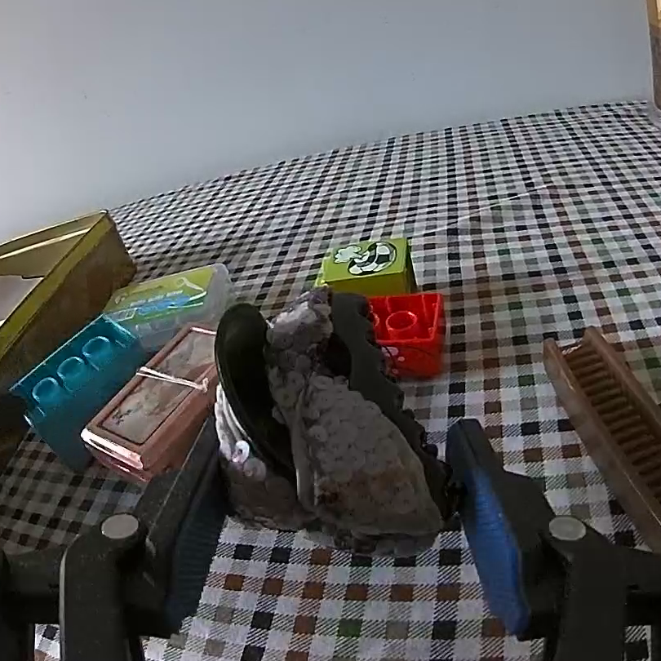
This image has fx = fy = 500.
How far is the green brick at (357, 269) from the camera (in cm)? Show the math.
Physical size ≈ 4.2 cm
Edge pixels: (319, 272), (410, 265)
Size in the image = √((410 - 319)² + (272 - 265)²) = 91 px
Distance = focal length × physical size / size in the image = 500 × 4.2 / 91 = 23.1 cm
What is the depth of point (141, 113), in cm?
48.5
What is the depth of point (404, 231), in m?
0.302
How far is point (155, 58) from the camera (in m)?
0.449
